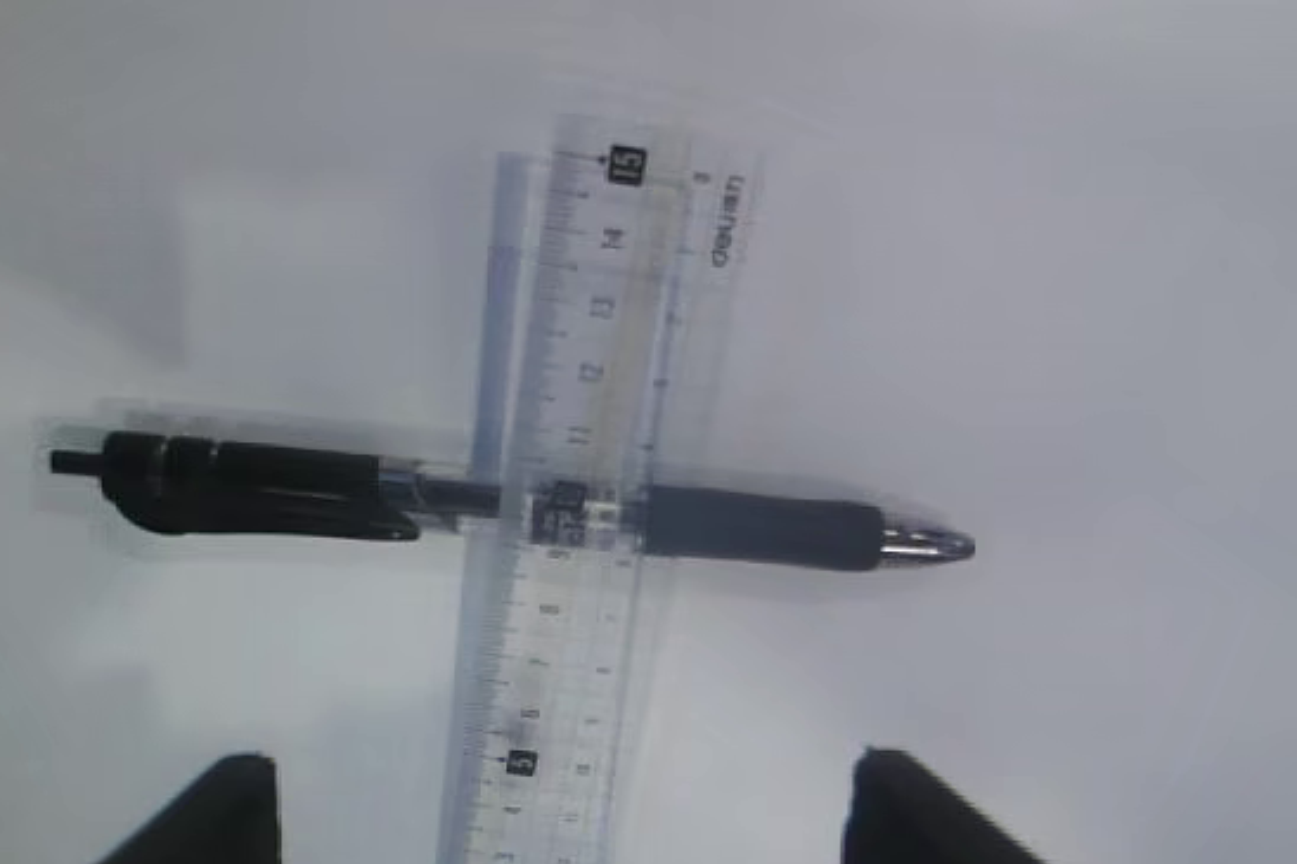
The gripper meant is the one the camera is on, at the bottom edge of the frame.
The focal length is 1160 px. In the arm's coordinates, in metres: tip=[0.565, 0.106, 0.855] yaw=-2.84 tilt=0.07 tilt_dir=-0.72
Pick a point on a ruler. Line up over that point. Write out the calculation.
Ruler: at (576, 595)
Going straight down, the gripper lands at: (574, 586)
Offset right in the image: about 0.000 m
Offset up in the image: about -0.002 m
Image right, in the arm's axes = (cos(yaw), sin(yaw)) = (cos(-2.84), sin(-2.84)) = (-0.955, -0.297)
Image up, in the arm's axes = (-sin(yaw), cos(yaw)) = (0.297, -0.955)
Move = offset right * image right + offset up * image up = 0.000 * (-0.955, -0.297) + (-0.002) * (0.297, -0.955) = (-0.001, 0.002) m
Goal = tip + move = (0.565, 0.106) + (-0.001, 0.002) = (0.564, 0.108) m
Length of the move = sqrt((-0.001)^2 + 0.002^2) = 0.002 m
Lined up already (within 0.02 m)? 0.002 < 0.02, so yes
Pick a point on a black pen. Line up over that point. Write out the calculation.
Black pen: at (495, 503)
Going straight down, the gripper lands at: (574, 586)
Offset right in the image: about -0.013 m
Offset up in the image: about 0.015 m
Image right, in the arm's axes = (cos(yaw), sin(yaw)) = (cos(-2.84), sin(-2.84)) = (-0.955, -0.297)
Image up, in the arm's axes = (-sin(yaw), cos(yaw)) = (0.297, -0.955)
Move = offset right * image right + offset up * image up = -0.013 * (-0.955, -0.297) + 0.015 * (0.297, -0.955) = (0.017, -0.010) m
Goal = tip + move = (0.565, 0.106) + (0.017, -0.010) = (0.582, 0.096) m
Length of the move = sqrt(0.017^2 + (-0.010)^2) = 0.01972 m
Lined up already (within 0.02 m)? 0.01972 < 0.02, so yes
